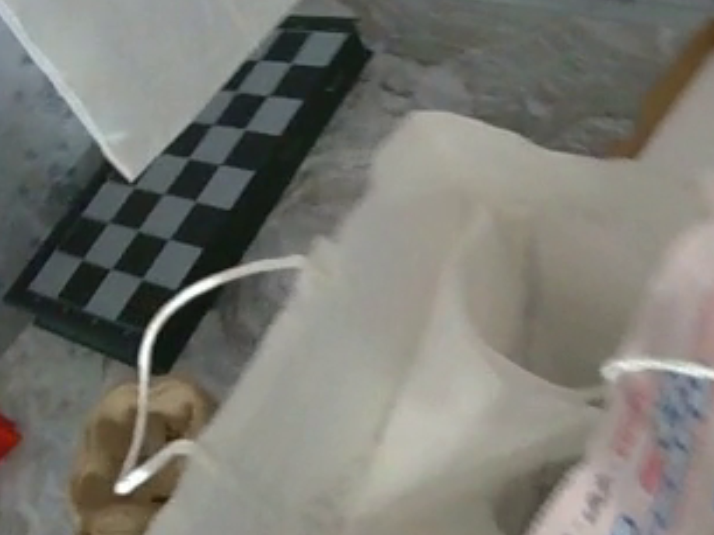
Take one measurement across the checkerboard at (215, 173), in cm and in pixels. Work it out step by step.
True size ≈ 36.7 cm
Edge pixels: (50, 328), (359, 39)
Size in the image = √((359 − 50)² + (328 − 39)²) = 423 px
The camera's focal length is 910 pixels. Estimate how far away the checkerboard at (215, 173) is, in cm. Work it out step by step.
Distance from the camera = focal length × true size ÷ size in the image = 910 × 36.7 ÷ 423 = 79.0 cm
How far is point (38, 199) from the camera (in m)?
0.866
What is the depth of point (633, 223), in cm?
30.5
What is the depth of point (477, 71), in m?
0.775
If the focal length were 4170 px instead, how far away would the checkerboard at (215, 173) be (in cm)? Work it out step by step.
Distance from the camera = focal length × true size ÷ size in the image = 4170 × 36.7 ÷ 423 = 361.8 cm
